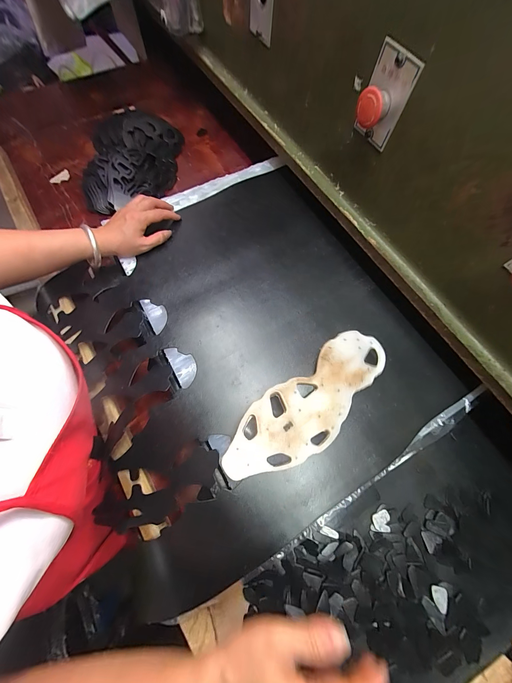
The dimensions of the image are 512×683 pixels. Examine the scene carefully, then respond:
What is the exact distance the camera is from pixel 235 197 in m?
0.528

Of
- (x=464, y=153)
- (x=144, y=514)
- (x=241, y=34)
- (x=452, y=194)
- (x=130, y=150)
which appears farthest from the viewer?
(x=130, y=150)

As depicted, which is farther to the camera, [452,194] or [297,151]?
[297,151]

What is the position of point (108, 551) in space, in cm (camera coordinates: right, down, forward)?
(-22.8, 32.4, 41.3)

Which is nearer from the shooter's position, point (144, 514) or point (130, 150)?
point (144, 514)

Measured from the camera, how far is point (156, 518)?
14.24 inches

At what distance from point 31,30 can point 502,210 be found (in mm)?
1322

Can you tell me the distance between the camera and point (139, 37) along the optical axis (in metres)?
0.737

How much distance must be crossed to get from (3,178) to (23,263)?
0.309m

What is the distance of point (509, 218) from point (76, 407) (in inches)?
19.16

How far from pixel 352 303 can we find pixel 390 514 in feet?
1.064

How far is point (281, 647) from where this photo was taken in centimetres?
21.2

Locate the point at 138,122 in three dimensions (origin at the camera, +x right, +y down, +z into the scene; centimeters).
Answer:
(-26.1, -48.7, 59.6)

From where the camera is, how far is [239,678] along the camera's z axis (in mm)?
209

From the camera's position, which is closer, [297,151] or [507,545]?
[507,545]

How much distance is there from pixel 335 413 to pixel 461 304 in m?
0.235

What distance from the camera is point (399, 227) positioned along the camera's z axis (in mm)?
405

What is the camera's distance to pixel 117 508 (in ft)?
1.237

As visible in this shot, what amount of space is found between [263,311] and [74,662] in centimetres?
44.0

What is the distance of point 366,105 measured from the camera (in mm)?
331

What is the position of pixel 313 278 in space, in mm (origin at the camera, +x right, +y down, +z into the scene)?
(102, -110, 471)

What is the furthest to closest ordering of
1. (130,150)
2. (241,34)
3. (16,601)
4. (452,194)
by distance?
(130,150) > (241,34) > (452,194) > (16,601)

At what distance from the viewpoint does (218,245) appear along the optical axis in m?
0.489
